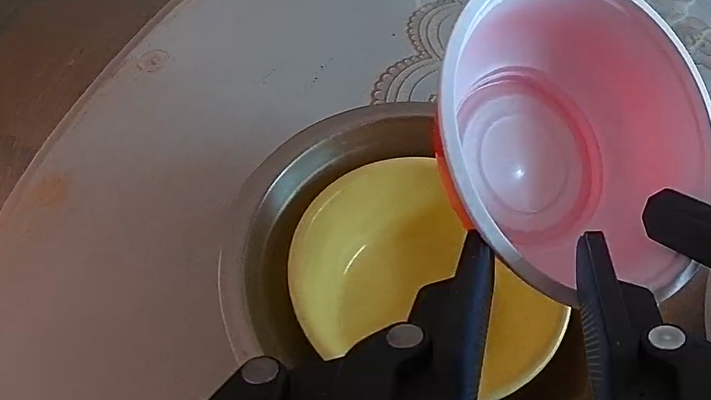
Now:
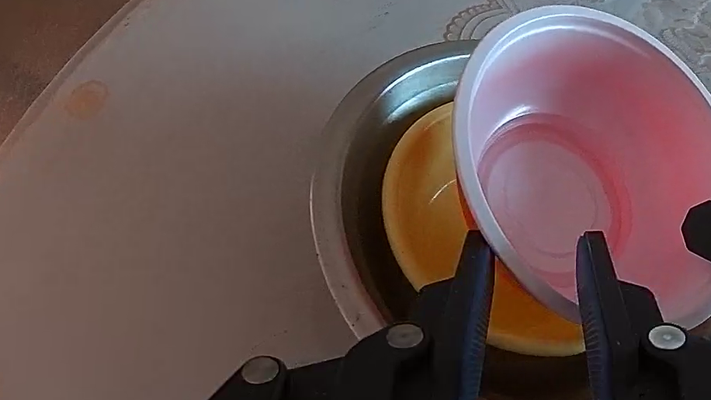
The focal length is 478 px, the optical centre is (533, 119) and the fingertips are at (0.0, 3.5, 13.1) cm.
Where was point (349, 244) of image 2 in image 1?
[253, 319]
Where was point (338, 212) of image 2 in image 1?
[242, 290]
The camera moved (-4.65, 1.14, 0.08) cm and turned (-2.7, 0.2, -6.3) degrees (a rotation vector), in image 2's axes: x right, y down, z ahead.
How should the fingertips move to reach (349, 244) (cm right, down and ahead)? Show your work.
Match in image 1: (253, 319)
Lens distortion: too large to triangulate
Depth by eye ~ 13.7 cm
Right of the camera ~ -5.7 cm
Down from the camera ~ 3.9 cm
Offset = (right, down, depth) - fingertips = (-5.7, 3.9, 13.7) - (0.0, 3.5, 13.1) = (-5.7, 0.4, 0.6) cm
Between the fingers? no
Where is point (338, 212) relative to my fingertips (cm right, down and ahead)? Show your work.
Match in image 1: (242, 290)
Lens distortion: too large to triangulate
Depth by eye ~ 13.9 cm
Right of the camera ~ -6.1 cm
Down from the camera ~ 2.9 cm
Offset = (right, down, depth) - fingertips = (-6.1, 2.9, 13.9) - (0.0, 3.5, 13.1) = (-6.1, -0.6, 0.8) cm
Between the fingers? no
